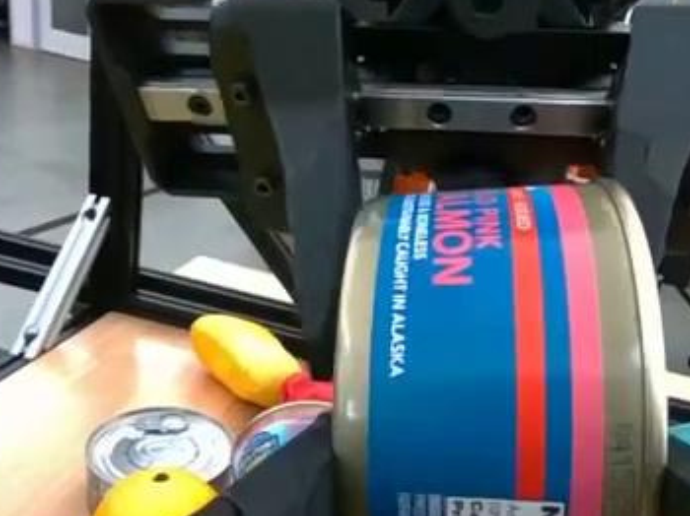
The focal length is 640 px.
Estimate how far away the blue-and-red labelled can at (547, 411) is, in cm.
8.7
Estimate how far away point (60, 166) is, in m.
3.234
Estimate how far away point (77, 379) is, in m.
0.478
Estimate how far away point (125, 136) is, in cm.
52.9
